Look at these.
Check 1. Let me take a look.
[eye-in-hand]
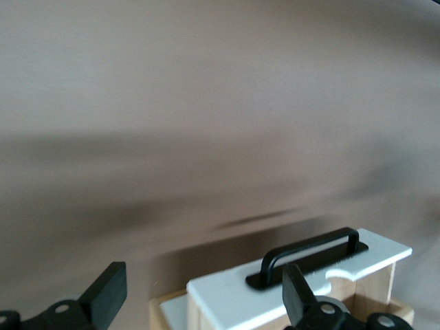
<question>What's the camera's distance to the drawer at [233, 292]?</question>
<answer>About 29.0 cm</answer>
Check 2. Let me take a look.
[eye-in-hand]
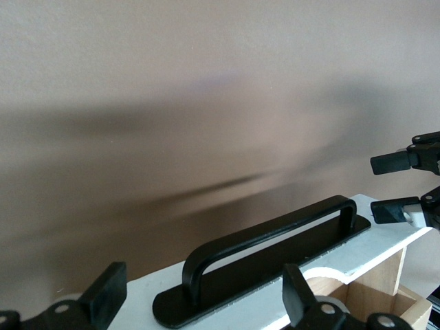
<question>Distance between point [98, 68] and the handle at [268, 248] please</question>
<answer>About 21.5 cm</answer>
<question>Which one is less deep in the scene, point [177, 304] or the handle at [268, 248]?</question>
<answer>Point [177, 304]</answer>
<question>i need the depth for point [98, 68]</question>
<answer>About 23.2 cm</answer>
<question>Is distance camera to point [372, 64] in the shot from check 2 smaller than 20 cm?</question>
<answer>No</answer>
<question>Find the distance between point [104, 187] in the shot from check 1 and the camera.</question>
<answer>About 33.4 cm</answer>
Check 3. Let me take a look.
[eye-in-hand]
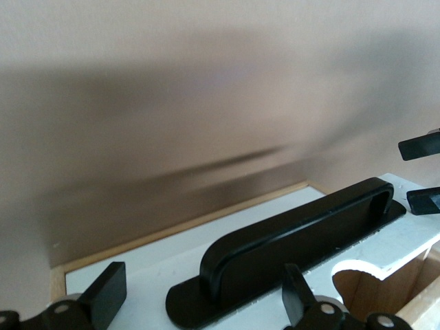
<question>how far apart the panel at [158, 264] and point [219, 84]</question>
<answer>About 17.7 cm</answer>
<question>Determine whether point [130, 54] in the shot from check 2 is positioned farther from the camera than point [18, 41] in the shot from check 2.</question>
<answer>Yes</answer>
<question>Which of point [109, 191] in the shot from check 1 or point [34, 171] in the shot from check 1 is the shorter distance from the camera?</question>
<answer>Point [34, 171] in the shot from check 1</answer>
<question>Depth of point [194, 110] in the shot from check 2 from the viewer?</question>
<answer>About 29.3 cm</answer>
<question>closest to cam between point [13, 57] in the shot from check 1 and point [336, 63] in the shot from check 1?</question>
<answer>Point [13, 57] in the shot from check 1</answer>
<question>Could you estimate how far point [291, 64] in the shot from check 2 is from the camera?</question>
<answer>About 34.9 cm</answer>
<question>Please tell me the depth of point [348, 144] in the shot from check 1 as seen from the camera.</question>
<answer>About 57.0 cm</answer>
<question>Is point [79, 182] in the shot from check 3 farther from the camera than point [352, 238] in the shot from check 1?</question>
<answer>No</answer>
